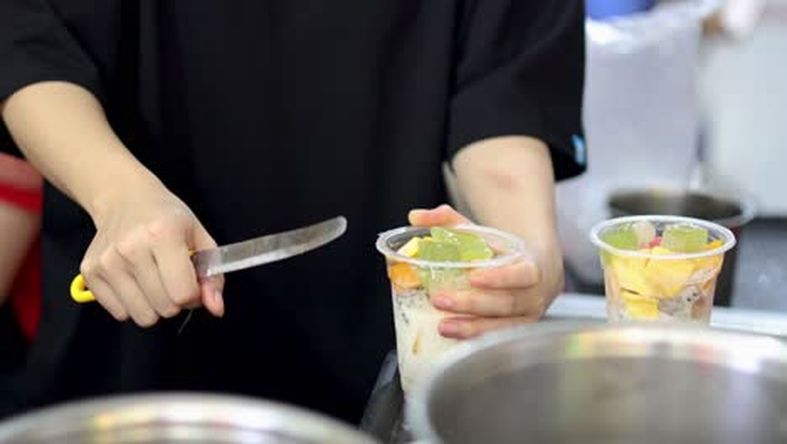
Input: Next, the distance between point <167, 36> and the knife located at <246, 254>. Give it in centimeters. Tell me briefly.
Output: Estimated: 38 centimetres.
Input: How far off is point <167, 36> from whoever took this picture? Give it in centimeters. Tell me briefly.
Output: 145 centimetres.
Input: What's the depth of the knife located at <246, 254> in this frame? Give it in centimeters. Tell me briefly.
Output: I'd say 114 centimetres.
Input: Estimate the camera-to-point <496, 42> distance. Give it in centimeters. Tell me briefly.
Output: Approximately 147 centimetres.
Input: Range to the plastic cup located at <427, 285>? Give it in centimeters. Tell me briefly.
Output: That's 119 centimetres.
